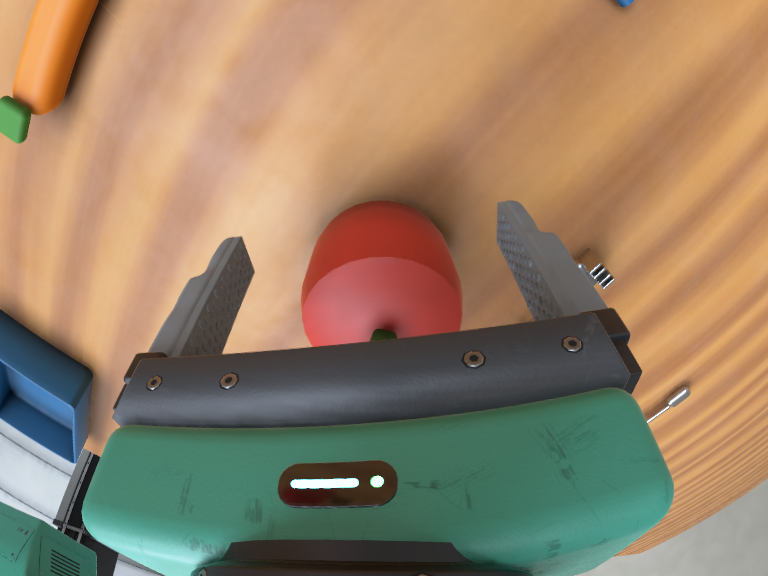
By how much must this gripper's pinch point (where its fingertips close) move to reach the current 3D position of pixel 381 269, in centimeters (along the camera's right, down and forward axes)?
(0.5, 1.4, 0.5)

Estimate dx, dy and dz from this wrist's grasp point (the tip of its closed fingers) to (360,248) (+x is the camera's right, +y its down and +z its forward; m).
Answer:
(-0.004, 0.004, 0.010)

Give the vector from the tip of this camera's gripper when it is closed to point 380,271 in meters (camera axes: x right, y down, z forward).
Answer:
(0.005, 0.015, 0.006)

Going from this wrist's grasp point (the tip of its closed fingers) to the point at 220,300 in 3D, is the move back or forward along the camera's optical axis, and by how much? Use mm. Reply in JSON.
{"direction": "back", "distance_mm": 30}

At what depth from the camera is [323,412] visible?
0.067 meters

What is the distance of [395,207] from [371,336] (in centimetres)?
7.2

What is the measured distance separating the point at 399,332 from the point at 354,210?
7.1cm

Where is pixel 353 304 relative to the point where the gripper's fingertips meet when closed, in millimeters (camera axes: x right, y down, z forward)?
(-7, 29, 10)

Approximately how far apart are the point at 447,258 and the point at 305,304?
7.3cm

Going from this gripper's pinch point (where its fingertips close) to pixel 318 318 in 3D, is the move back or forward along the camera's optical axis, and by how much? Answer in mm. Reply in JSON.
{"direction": "forward", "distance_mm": 20}

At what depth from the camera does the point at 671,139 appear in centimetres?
18.6

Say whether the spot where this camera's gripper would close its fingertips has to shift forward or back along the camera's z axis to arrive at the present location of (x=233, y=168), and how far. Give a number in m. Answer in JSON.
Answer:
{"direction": "forward", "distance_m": 0.037}

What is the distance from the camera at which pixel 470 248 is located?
0.236 meters

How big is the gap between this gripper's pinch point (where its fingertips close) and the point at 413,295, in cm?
3.3

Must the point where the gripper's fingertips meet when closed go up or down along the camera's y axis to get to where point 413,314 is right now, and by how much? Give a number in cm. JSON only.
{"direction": "down", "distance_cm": 3.4}

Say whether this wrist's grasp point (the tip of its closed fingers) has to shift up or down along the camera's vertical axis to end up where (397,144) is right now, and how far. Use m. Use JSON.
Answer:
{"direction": "up", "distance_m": 0.054}

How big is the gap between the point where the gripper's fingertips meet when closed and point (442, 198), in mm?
72

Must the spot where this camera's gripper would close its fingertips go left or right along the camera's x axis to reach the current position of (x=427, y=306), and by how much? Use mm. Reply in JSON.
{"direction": "right", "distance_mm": 26}

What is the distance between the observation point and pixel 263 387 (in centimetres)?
7.3

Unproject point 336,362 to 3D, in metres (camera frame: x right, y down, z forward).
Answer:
(-0.010, 0.015, 0.077)
